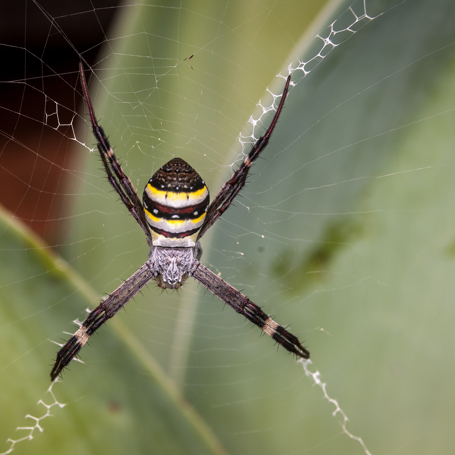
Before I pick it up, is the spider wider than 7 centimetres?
no
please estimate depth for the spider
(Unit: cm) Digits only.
5.0
